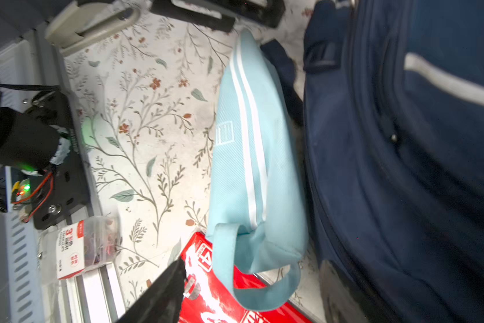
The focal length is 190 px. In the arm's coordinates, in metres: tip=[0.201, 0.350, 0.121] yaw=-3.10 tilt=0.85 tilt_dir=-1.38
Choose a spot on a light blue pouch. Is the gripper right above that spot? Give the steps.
Light blue pouch: pixel (257, 234)
Where the gripper would land: (263, 261)
Gap right in the image ≈ -0.006 m
Gap up in the image ≈ 0.018 m
Image right, in the arm's axes = (cos(yaw), sin(yaw)) = (cos(-3.10), sin(-3.10)) = (-0.999, -0.042)
Image up, in the arm's axes = (-sin(yaw), cos(yaw)) = (0.042, -0.999)
Move = gap right × image right + gap up × image up = -0.006 × (-0.999, -0.042) + 0.018 × (0.042, -0.999) = (0.007, -0.018) m
Target = tip + move = (0.201, 0.350) + (0.007, -0.018) = (0.208, 0.332) m
Length of the move = √(0.007² + (-0.018)²) = 0.019 m
Lined up (within 0.02 m)? 0.019 < 0.02, so yes
